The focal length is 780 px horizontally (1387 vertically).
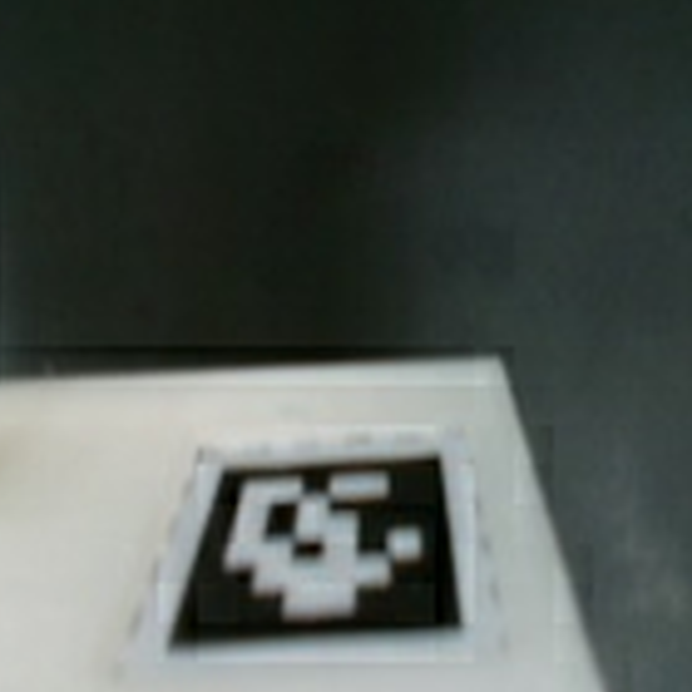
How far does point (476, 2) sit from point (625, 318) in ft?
0.127

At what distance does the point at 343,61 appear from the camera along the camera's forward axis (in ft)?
0.402

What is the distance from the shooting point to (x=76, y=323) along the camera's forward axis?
0.438 ft

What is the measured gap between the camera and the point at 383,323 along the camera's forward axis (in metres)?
0.130

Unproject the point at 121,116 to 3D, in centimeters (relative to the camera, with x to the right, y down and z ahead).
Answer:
(-3.5, -2.0, 12.6)

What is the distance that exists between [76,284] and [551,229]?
7.8 centimetres

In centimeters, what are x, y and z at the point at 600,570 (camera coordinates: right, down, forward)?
(4.5, 2.3, 13.6)

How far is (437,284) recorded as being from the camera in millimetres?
128

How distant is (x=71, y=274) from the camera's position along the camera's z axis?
5.19 inches

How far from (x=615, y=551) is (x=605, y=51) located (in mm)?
50

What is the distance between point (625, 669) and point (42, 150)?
0.112 metres

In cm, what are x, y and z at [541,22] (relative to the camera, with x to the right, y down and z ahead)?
(3.0, -2.8, 11.9)

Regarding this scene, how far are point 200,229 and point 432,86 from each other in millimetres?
40

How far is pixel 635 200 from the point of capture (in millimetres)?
124

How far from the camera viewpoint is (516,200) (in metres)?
0.125

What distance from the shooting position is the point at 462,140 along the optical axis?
0.124 meters

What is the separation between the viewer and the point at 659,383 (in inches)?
5.08

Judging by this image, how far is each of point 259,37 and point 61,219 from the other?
3.7 centimetres
